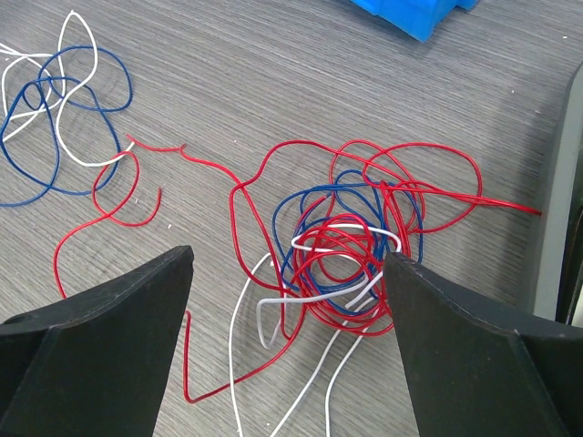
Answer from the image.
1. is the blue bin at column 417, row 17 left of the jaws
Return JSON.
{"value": false}
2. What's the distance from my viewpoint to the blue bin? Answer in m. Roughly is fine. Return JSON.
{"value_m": 0.23}
